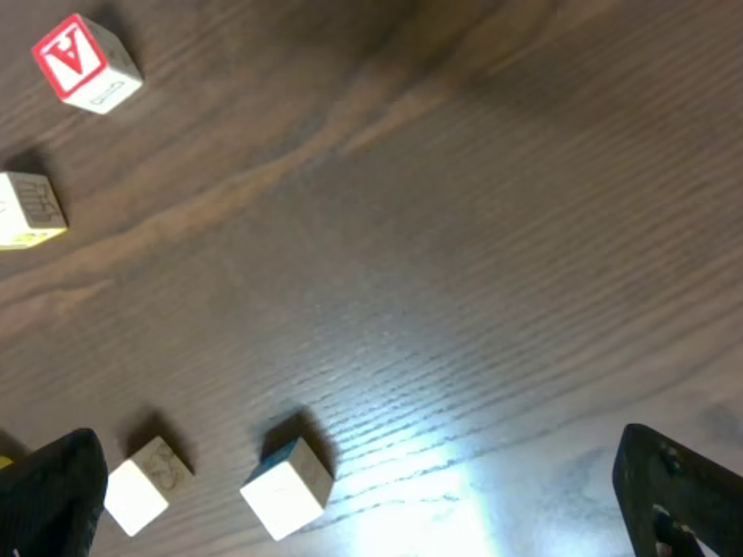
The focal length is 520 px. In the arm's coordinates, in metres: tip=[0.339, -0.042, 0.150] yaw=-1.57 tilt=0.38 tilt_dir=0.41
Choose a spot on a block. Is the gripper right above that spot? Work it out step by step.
Block: pixel (284, 491)
Spot straight below the gripper: (402, 329)
Error right in the picture ≈ -0.052 m
Error up in the picture ≈ -0.074 m
Picture right, in the arm's axes = (cos(yaw), sin(yaw)) = (cos(-1.57), sin(-1.57)) = (0.001, -1.000)
Picture up, in the arm's axes = (-sin(yaw), cos(yaw)) = (1.000, 0.001)
Move = error right × picture right + error up × picture up = -0.052 × (0.001, -1.000) + (-0.074) × (1.000, 0.001) = (-0.074, 0.052) m
Target = tip + move = (0.339, -0.042) + (-0.074, 0.052) = (0.265, 0.010) m
Length of the move = √((-0.074)² + 0.052²) = 0.090 m
Lined up (within 0.02 m)? 0.090 ≥ 0.02, so no
